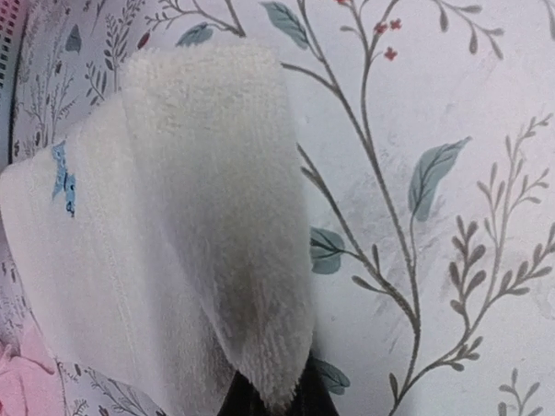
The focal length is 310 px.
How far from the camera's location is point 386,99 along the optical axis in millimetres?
84

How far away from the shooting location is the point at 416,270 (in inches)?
3.24

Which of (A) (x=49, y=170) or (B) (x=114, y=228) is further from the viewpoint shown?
(A) (x=49, y=170)

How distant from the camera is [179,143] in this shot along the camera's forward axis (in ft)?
0.274

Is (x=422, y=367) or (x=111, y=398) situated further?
(x=111, y=398)

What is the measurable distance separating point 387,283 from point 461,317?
0.025 m

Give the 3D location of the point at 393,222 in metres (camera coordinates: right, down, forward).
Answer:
(0.033, 0.004, 0.085)

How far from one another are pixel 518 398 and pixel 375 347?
0.054 meters

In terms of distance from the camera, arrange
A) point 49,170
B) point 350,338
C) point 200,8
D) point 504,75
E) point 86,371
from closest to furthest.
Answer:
point 504,75
point 350,338
point 200,8
point 49,170
point 86,371

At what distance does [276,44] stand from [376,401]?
12.6 centimetres

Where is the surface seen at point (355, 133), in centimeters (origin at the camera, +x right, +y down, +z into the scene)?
(2.3, -2.2, 8.8)

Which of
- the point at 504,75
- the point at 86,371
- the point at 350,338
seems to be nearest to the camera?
the point at 504,75

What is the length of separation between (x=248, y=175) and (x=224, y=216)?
0.012m

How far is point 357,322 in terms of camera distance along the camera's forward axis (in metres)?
0.090

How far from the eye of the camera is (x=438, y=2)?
73mm

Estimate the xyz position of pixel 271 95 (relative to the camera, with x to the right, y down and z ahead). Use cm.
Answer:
(-0.2, -3.2, 8.7)

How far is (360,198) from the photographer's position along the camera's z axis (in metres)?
0.089

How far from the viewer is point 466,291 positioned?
0.076 m

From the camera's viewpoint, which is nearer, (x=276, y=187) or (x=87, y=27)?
(x=276, y=187)

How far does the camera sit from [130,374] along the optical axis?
127 mm

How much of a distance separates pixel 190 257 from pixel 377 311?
0.057m

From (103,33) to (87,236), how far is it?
11.9 cm

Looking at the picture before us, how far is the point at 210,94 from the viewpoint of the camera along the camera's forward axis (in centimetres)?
8.3
